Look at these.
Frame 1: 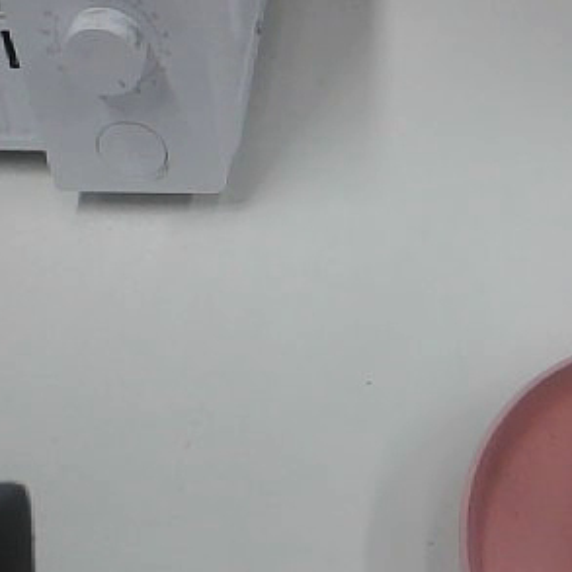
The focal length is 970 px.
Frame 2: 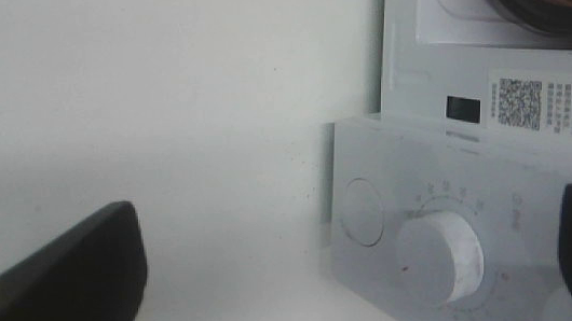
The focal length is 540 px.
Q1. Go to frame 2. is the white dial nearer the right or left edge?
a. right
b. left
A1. a

